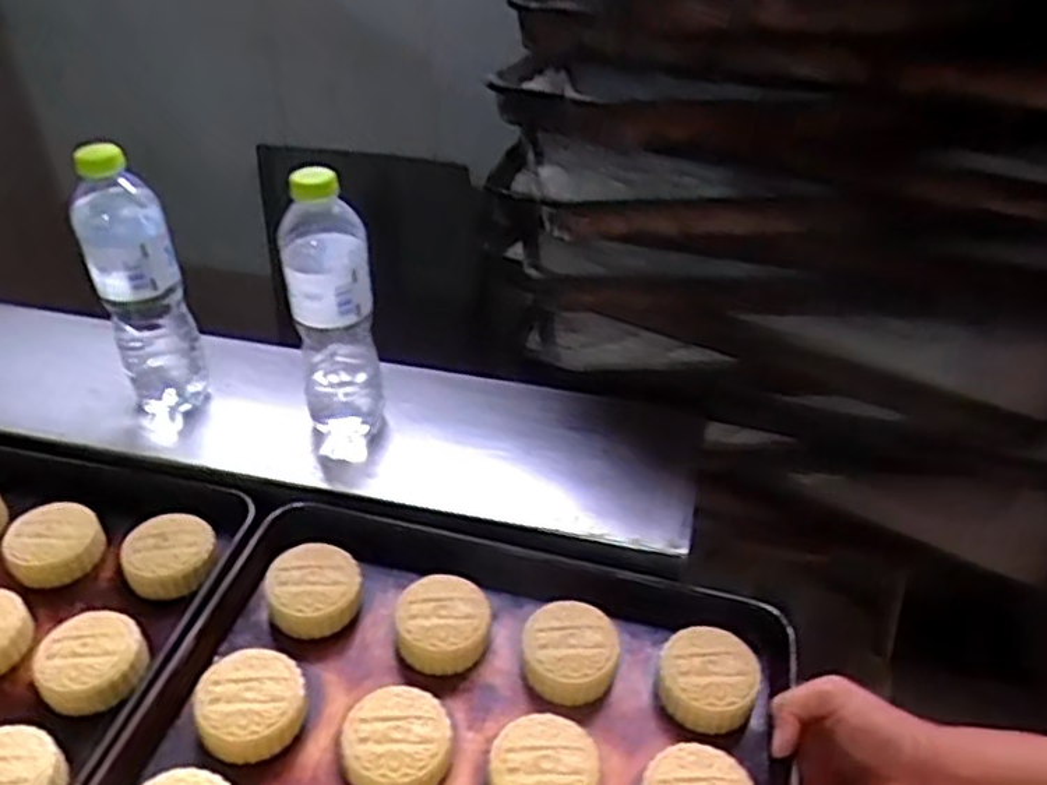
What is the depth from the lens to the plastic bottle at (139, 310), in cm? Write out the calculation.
Opposite edges: (84, 144), (181, 429)
Physical size across the view ~ 23.8 cm
Apparent size = sqrt((181 - 84)**2 + (429 - 144)**2) = 301 px
Focal length ~ 870 px
Distance = focal length * physical size / apparent size = 870 * 23.8 / 301 = 68.8 cm
